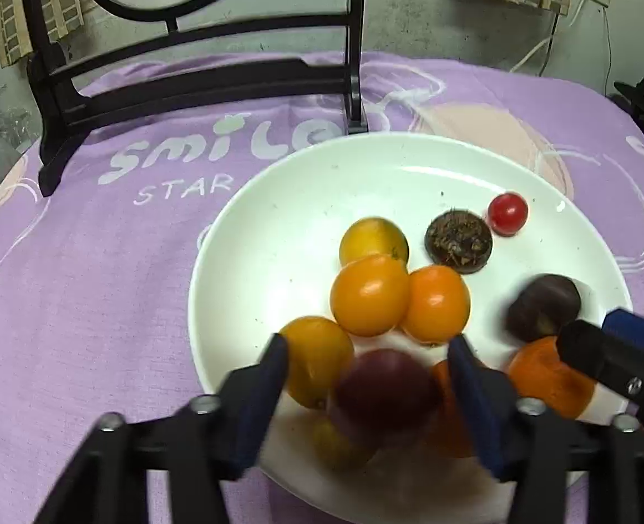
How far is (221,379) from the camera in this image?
0.139 m

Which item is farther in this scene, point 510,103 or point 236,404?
point 510,103

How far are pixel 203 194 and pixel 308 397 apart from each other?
170 mm

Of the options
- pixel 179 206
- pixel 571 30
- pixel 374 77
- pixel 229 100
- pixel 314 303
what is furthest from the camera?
pixel 571 30

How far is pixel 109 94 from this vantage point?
28.4 cm

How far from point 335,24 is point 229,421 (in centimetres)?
29.3

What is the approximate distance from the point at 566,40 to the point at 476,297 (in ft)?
3.433

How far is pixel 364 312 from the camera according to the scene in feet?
0.460

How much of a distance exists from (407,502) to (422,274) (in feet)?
0.341

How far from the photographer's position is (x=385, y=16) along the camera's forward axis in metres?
0.716

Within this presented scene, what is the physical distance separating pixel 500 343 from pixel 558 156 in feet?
0.690

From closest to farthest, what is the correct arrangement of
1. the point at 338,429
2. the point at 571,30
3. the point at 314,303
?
the point at 338,429 < the point at 314,303 < the point at 571,30

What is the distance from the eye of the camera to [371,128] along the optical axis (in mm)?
301

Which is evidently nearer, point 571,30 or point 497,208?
point 497,208

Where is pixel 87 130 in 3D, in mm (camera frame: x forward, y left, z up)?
(303, 276, 144)

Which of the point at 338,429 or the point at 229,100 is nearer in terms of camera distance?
the point at 338,429

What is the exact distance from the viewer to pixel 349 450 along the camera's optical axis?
119 millimetres

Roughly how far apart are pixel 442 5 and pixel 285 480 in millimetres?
995

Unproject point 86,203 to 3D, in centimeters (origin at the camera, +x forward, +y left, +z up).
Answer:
(24.9, 21.3, 4.9)

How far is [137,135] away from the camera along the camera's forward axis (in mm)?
312

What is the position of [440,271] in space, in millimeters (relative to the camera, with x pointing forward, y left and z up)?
(155, -56, -5)

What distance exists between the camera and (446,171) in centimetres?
23.9

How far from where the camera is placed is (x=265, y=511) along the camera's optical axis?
0.124 metres
